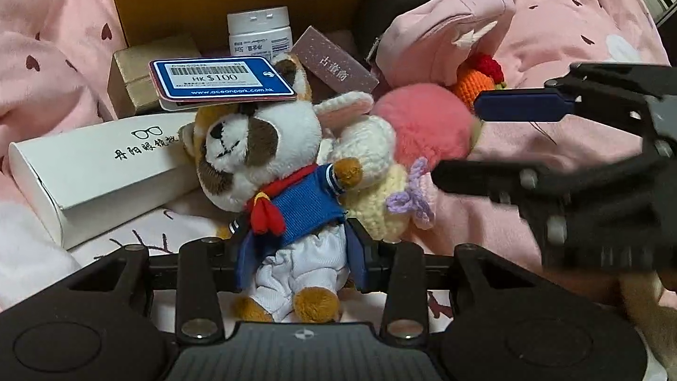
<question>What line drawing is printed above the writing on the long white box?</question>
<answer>A pair of glasses</answer>
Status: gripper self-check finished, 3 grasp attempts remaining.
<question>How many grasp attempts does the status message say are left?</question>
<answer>There are 3 grasp attempts remaining.</answer>
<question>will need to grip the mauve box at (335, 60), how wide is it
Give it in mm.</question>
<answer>25 mm</answer>
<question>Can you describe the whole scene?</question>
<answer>A plush animal in a blue top and white trousers lies on pink patterned bedding, with black gripper parts in the foreground. Around it are a long white box, smaller boxes, a white bottle, and other soft or knitted items. A blue and white price tag rests near the plush animal's head.</answer>
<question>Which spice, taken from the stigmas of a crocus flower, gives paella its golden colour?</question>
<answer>Saffron</answer>
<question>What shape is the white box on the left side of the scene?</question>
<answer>It is a long rectangular box.</answer>
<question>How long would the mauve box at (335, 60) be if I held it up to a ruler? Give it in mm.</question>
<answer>56 mm</answer>
